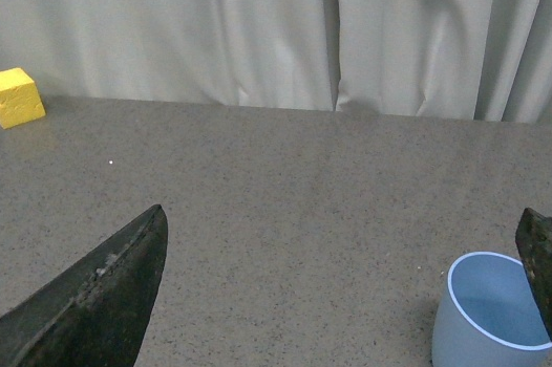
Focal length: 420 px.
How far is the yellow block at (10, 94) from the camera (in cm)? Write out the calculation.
Actual size ≈ 7.9 cm
Endpoints: (2, 72), (21, 123)
Apparent size = √((21 - 2)² + (123 - 72)²) = 54 px
Distance = focal length × actual size / apparent size = 420 × 7.9 / 54 = 61.4 cm
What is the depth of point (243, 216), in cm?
47.9
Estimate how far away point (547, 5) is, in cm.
61.1
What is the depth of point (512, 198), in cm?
54.3
